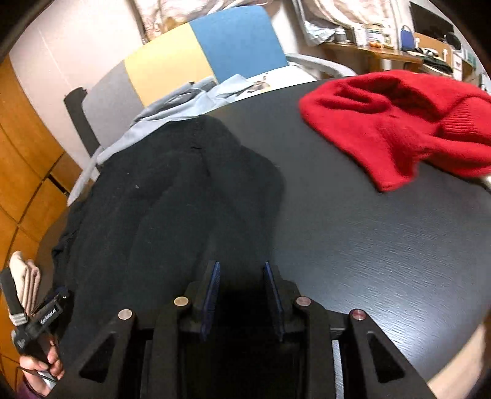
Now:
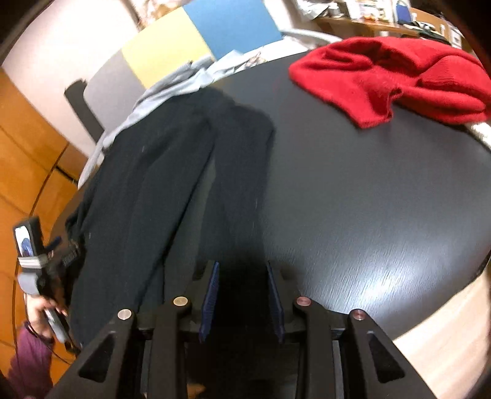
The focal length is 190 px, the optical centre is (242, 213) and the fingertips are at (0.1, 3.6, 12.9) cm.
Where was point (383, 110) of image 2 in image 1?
[408, 170]
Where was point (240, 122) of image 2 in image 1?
[243, 163]
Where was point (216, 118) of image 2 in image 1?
[215, 156]
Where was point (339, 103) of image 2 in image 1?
[357, 155]
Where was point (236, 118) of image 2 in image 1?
[238, 159]
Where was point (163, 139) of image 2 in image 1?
[158, 169]
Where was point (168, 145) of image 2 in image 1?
[165, 177]
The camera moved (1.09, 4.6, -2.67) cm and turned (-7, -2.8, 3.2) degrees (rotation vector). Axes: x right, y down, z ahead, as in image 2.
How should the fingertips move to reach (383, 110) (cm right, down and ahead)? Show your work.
In image 1: (408, 170)
Lens distortion: large, but it has little effect on this depth
Corrected for the turn = (408, 170) rotated by (7, 2.8, -3.2) degrees = (429, 132)
Disparity in x = 429 - 383 = 46 px
Pixels from centre = 429 - 242 = 187 px
Depth = (focal length * move right - pixels from centre * move ahead) / disparity = (190 * 1.09 - 187 * (-2.67)) / 46 = (207.1 - (-499.29)) / 46 = 706.39 / 46 = 15.4 cm
Right of the camera: about 16.9 cm
Down from the camera: about -12.4 cm
Offset = (right, down, depth) - fingertips = (16.9, -12.4, 15.4) - (0.1, 3.6, 12.9) = (16.8, -16.0, 2.5) cm
Between the fingers? no
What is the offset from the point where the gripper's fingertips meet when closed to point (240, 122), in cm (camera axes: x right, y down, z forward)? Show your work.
In image 1: (243, 163)
Lens distortion: too large to triangulate
Estimated depth: about 22.9 cm
Right of the camera: about -0.2 cm
Down from the camera: about -11.8 cm
Offset = (right, down, depth) - fingertips = (-0.2, -11.8, 22.9) - (0.1, 3.6, 12.9) = (-0.3, -15.4, 10.0) cm
Between the fingers? no
